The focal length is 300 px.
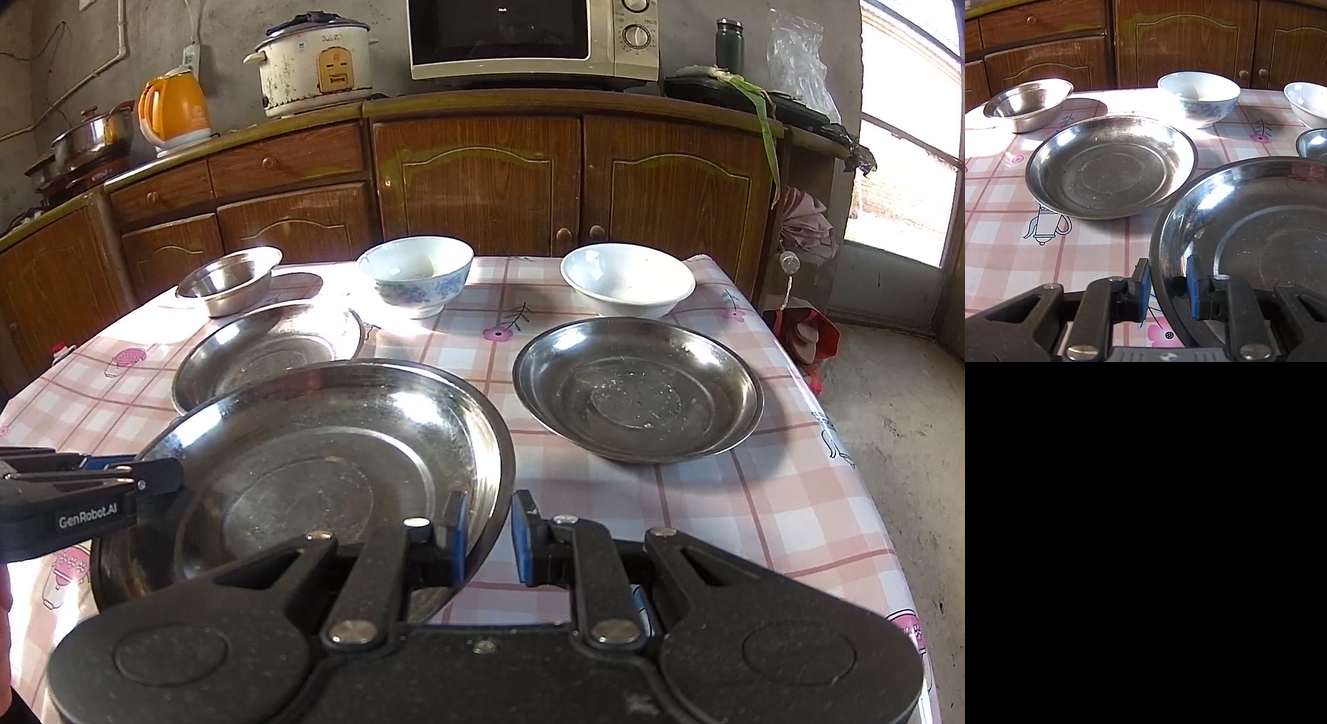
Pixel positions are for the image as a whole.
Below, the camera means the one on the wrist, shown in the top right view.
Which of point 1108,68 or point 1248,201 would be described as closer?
point 1248,201

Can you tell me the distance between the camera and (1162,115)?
1.636 ft

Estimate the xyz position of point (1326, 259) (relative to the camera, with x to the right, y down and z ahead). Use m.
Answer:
(0.122, 0.053, 0.167)

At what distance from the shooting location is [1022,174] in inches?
15.17

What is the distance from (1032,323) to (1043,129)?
1.505ft

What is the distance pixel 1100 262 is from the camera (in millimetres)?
271

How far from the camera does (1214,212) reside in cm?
20.1

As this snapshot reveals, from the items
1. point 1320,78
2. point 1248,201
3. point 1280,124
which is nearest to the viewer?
point 1248,201

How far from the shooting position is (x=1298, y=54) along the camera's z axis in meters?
0.712

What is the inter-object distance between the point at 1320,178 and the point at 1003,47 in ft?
2.740

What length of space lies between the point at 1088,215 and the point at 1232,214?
15.2cm

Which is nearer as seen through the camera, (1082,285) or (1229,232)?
(1229,232)

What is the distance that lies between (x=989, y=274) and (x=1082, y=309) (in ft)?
0.773

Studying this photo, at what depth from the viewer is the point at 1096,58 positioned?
2.458 ft

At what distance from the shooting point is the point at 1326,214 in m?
0.195

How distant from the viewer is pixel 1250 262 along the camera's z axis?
174 millimetres

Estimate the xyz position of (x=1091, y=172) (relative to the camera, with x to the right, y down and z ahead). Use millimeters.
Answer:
(-71, -11, 381)
